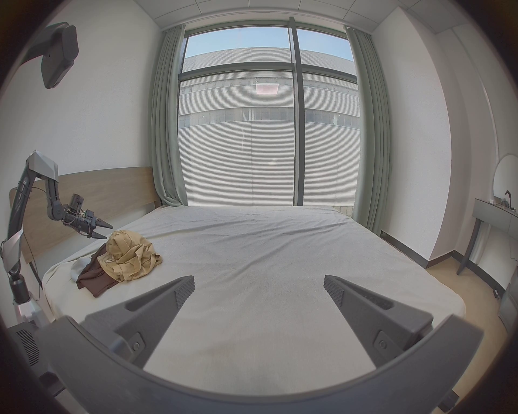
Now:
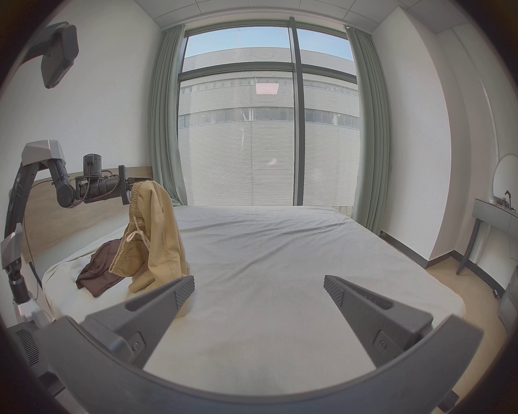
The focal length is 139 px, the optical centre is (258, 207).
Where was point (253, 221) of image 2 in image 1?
[253, 221]
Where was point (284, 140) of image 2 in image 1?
[284, 140]
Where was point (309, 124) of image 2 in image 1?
[309, 124]
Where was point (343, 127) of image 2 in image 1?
[343, 127]
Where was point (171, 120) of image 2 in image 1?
[172, 120]
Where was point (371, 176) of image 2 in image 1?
[371, 176]
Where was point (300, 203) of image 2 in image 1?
[300, 203]
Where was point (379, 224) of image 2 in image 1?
[380, 225]
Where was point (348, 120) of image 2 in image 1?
[349, 120]
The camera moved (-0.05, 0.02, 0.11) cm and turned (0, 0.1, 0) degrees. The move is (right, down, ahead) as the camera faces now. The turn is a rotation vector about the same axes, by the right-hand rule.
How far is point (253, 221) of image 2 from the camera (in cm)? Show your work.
Match in image 1: (253, 221)
Lens distortion: small
Corrected for the turn = (253, 221) rotated by (0, -0.1, 0) degrees = (253, 221)
Shift in x = 253 - 253 = 0 px, too small to triangulate
Depth by eye ≈ 105.3 cm
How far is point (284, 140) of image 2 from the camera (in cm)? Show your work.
Match in image 1: (284, 140)
Lens distortion: small
Corrected for the turn = (284, 140) rotated by (0, -0.1, 0) degrees = (284, 140)
Shift in x = 284 - 284 = 0 px, too small to triangulate
Depth by eye ≈ 146.3 cm
